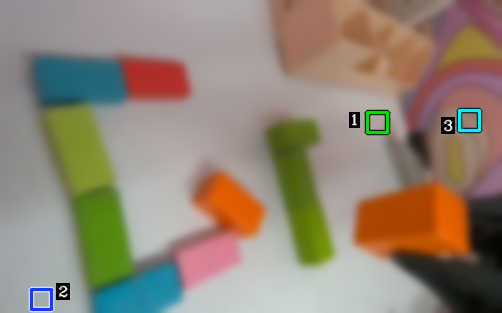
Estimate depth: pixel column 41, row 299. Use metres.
Approximately 0.204 m.

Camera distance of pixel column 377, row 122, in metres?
It's 0.554 m away.

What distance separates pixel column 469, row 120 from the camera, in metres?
0.604 m or so.

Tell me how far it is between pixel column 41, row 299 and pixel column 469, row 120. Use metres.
My estimate is 0.708 m.

